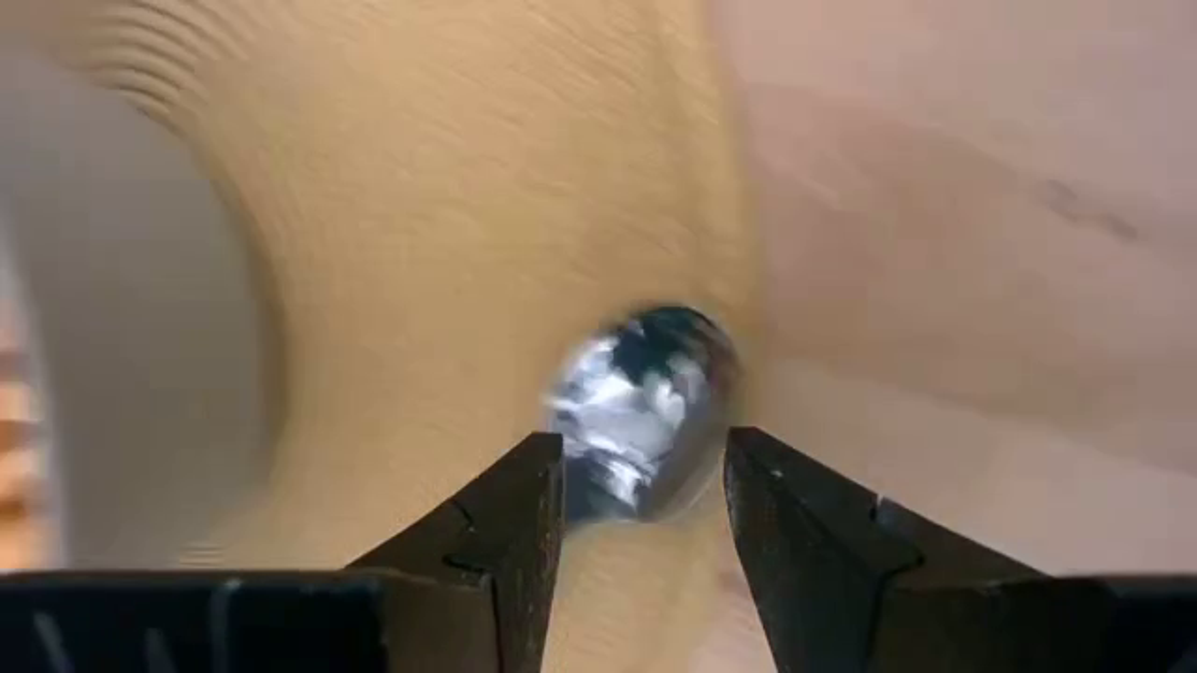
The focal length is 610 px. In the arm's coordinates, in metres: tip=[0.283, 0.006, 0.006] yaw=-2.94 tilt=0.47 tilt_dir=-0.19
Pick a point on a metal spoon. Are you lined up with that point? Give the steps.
Metal spoon: at (642, 391)
Spot straight below the gripper: (668, 427)
Offset right in the picture ≈ -0.006 m
Offset up in the picture ≈ 0.007 m
Picture right, in the arm's axes = (cos(yaw), sin(yaw)) = (cos(-2.94), sin(-2.94)) = (-0.980, -0.200)
Picture up, in the arm's axes = (-sin(yaw), cos(yaw)) = (0.200, -0.980)
Move = offset right × picture right + offset up × picture up = -0.006 × (-0.980, -0.200) + 0.007 × (0.200, -0.980) = (0.007, -0.006) m
Target = tip + move = (0.283, 0.006) + (0.007, -0.006) = (0.290, 0.000) m
Length of the move = √(0.007² + (-0.006)²) = 0.009 m
Lined up (within 0.02 m)? 0.009 < 0.02, so yes
